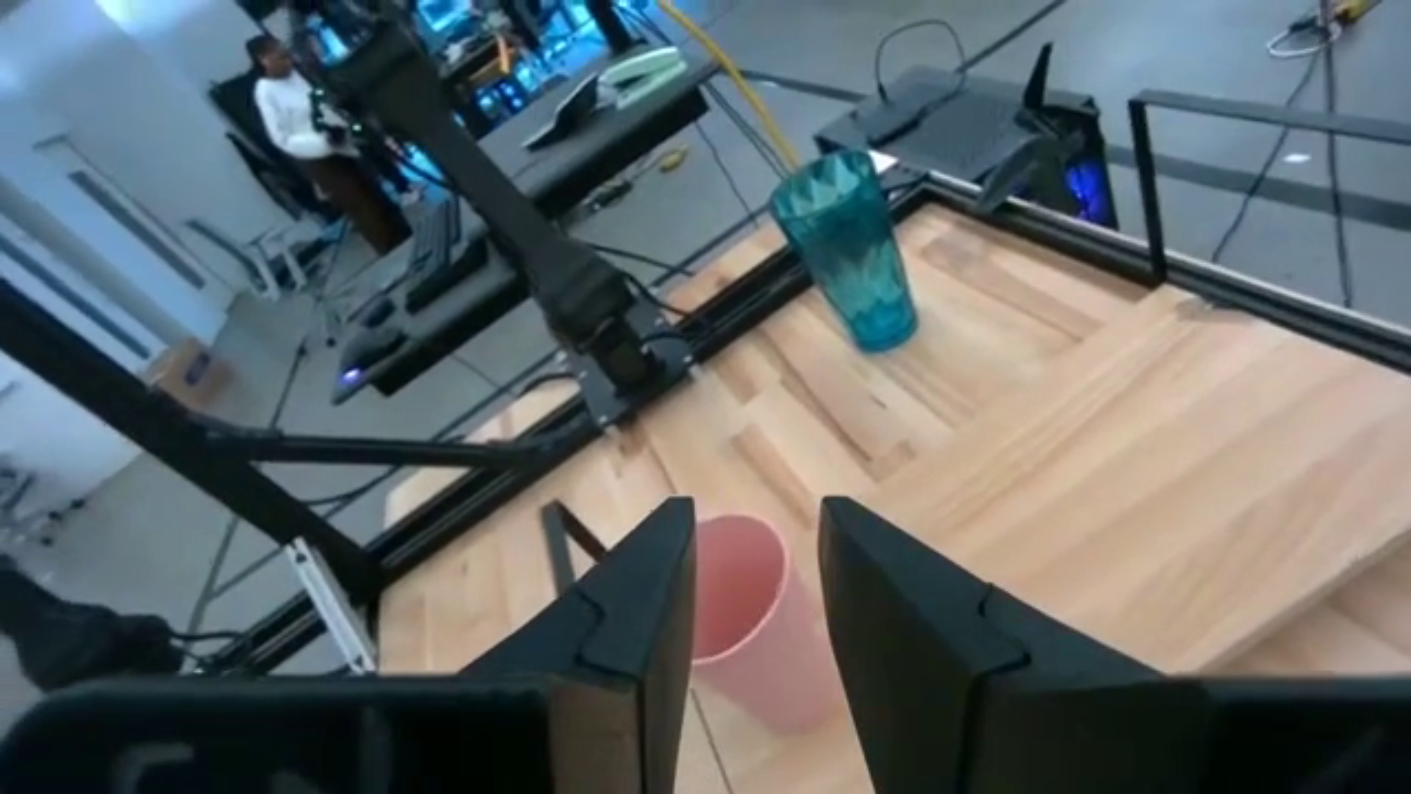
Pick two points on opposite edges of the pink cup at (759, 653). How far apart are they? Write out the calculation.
Real size ≈ 11.8 cm
Edge pixels: (715, 520), (785, 731)
Size in pixels = √((785 − 715)² + (731 − 520)²) = 222 px
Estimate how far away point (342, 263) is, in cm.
533.6
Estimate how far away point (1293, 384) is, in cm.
38.2
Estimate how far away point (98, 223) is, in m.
4.90
